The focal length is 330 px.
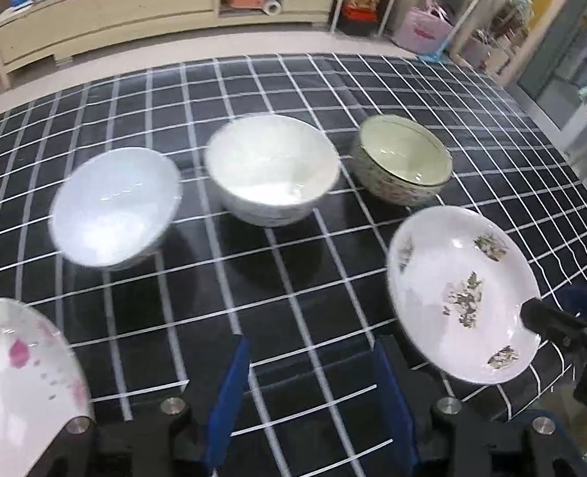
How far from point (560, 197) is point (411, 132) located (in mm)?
333

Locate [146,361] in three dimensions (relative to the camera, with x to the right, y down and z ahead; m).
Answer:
(-0.118, 0.095, 0.231)

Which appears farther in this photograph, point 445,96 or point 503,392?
point 445,96

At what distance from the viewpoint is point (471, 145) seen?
0.444m

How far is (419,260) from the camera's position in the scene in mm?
303

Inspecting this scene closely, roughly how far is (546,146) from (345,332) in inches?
23.31

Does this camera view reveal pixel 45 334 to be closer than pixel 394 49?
Yes

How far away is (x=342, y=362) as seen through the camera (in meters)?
0.253

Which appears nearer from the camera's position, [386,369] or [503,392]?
[386,369]

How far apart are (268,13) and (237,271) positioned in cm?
166.3

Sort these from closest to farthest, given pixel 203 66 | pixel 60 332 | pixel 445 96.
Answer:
pixel 60 332, pixel 203 66, pixel 445 96

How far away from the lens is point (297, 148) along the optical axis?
31.8 centimetres

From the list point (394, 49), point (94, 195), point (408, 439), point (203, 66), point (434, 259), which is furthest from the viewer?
point (394, 49)

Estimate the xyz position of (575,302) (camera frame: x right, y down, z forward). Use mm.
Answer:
(183, 39, 154)

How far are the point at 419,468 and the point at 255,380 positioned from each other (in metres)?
0.194

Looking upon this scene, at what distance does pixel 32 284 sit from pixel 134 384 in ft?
0.481

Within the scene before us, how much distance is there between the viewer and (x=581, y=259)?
1.177 feet

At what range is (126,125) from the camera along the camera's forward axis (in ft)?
1.197

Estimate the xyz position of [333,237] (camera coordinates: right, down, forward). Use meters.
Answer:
(0.038, -0.001, 0.317)

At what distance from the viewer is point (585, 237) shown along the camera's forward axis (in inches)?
15.26

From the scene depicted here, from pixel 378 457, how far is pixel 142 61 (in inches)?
62.30

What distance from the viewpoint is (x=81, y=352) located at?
22.3 centimetres

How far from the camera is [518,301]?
28.3 centimetres
